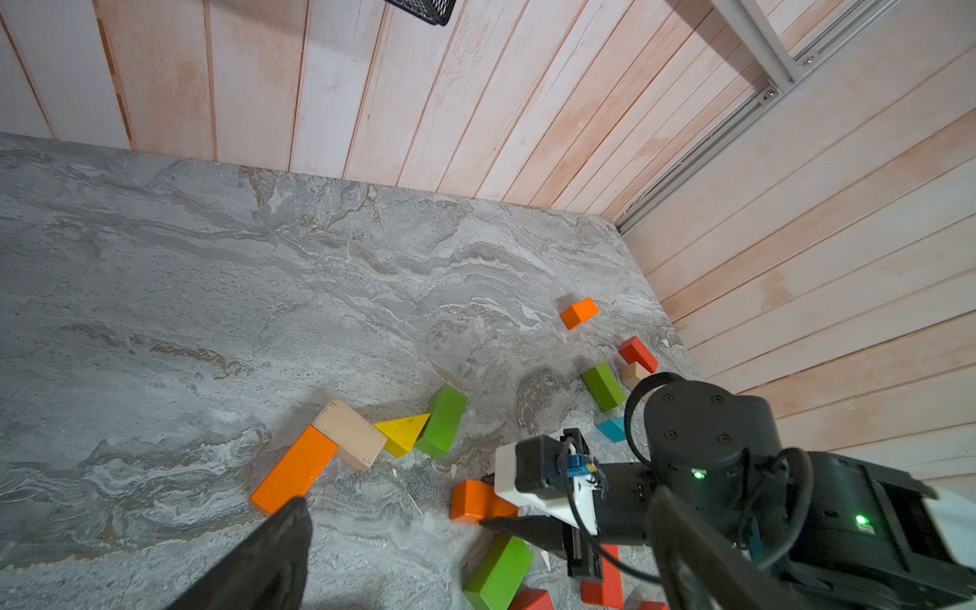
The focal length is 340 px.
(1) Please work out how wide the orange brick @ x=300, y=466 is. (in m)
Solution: 0.028 m
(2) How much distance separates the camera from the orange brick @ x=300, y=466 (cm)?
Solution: 25.9 cm
